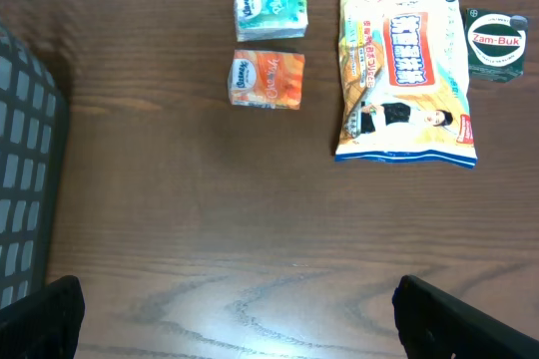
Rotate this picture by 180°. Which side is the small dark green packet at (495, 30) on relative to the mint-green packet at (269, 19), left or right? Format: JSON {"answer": "left"}
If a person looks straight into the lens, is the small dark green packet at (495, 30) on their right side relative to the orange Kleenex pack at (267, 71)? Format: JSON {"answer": "no"}
